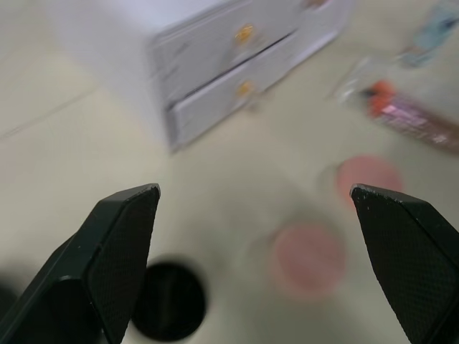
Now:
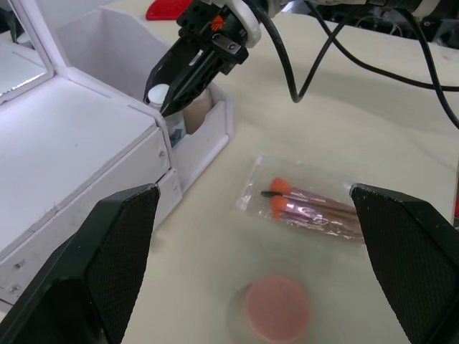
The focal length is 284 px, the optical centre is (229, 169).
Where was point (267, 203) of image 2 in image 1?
[364, 102]
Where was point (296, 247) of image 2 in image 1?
[391, 142]
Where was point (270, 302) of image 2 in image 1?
[364, 174]
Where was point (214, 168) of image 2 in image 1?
[315, 60]
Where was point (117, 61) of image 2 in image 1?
out of view
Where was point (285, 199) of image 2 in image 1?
[386, 101]
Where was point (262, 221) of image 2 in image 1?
[361, 114]
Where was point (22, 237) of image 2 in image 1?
[188, 25]
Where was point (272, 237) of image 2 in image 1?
[368, 129]
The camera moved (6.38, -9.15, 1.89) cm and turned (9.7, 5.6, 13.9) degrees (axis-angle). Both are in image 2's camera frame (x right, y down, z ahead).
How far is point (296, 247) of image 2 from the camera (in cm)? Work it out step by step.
In image 1: (391, 142)
Lens distortion: small
With the camera's turn undone = (391, 142) rotated by (-9.7, -5.6, -13.9) degrees = (350, 157)
Disparity in y = 157 - 247 = -90 px
Pixels from centre = 157 - 169 = -12 px
Depth = (focal length * move down - pixels from centre * move ahead) / disparity = (284 * (-9.15) - (-12) * 1.89) / (-90) = (-2598.6 - (-22.68)) / (-90) = -2575.92 / (-90) = 28.6 cm
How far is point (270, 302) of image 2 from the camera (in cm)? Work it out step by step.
In image 1: (364, 174)
Lens distortion: small
With the camera's turn undone = (364, 174) rotated by (-9.7, -5.6, -13.9) degrees = (336, 193)
Disparity in y = 193 - 302 = -109 px
Pixels from centre = 193 - 169 = 24 px
Depth = (focal length * move down - pixels from centre * move ahead) / disparity = (284 * (-9.15) - 24 * 1.89) / (-109) = (-2598.6 - 45.36) / (-109) = -2643.96 / (-109) = 24.3 cm
